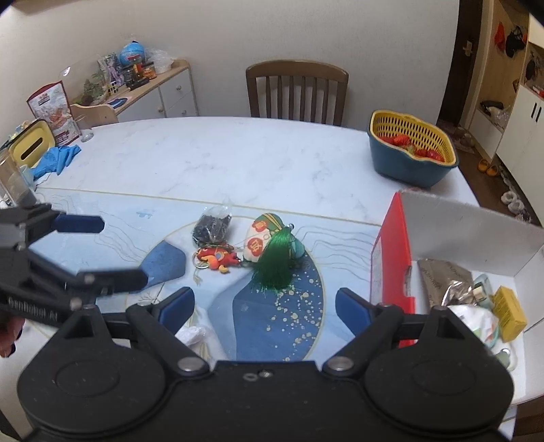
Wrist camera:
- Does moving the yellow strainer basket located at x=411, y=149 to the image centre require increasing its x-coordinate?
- no
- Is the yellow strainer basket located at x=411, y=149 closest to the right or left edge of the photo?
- right
